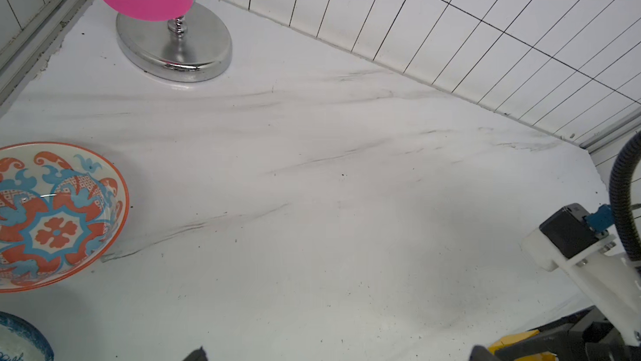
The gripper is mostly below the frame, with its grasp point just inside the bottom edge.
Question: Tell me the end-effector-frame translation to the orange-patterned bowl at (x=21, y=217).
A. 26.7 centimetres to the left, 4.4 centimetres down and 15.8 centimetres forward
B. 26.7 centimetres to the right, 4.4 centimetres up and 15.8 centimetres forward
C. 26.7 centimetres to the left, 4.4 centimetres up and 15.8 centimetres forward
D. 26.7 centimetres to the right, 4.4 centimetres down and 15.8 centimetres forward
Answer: A

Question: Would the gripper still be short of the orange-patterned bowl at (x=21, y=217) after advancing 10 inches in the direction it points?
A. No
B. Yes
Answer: A

